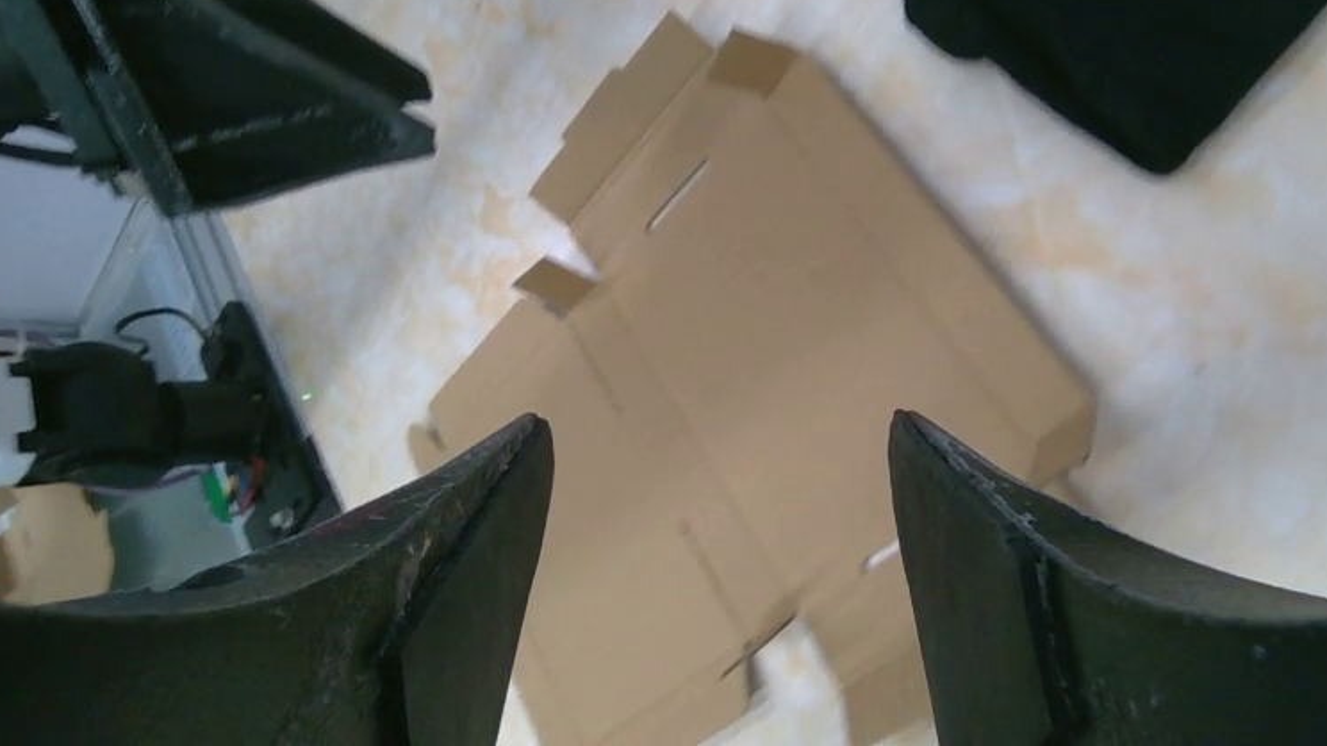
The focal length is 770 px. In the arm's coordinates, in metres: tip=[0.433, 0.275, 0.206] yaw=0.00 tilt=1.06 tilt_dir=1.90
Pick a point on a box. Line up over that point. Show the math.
Box: at (794, 307)
Spot straight below the gripper: (963, 416)
Error right in the image: about -0.075 m
Error up in the image: about 0.048 m
Image right, in the arm's axes = (cos(yaw), sin(yaw)) = (cos(0.00), sin(0.00)) = (1.000, 0.000)
Image up, in the arm's axes = (-sin(yaw), cos(yaw)) = (0.000, 1.000)
Move = error right * image right + error up * image up = -0.075 * (1.000, 0.000) + 0.048 * (0.000, 1.000) = (-0.075, 0.048) m
New position = tip + move = (0.433, 0.275) + (-0.075, 0.048) = (0.358, 0.323) m
Length of the move = sqrt((-0.075)^2 + 0.048^2) = 0.089 m
Lined up before moving (within 0.02 m)? 0.089 >= 0.02, so no
